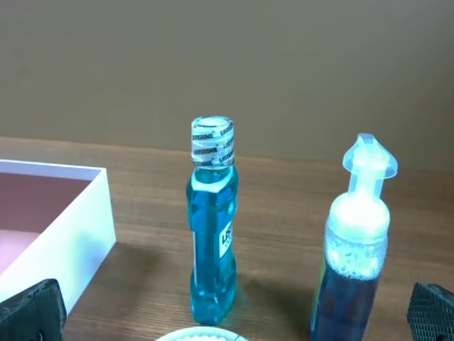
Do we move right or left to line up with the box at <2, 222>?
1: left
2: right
1
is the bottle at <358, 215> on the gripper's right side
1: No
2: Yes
2
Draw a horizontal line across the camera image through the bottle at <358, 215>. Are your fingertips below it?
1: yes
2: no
1
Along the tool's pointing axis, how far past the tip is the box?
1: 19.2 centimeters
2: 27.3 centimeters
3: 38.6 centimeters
2
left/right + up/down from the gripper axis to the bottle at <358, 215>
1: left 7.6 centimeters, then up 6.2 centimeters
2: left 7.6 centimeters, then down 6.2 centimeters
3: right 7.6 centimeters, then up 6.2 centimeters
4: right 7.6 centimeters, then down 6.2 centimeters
4
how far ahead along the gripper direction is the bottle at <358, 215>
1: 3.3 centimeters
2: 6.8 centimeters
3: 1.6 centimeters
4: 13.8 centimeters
4
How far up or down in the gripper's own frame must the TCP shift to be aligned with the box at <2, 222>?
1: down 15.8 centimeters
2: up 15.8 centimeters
1
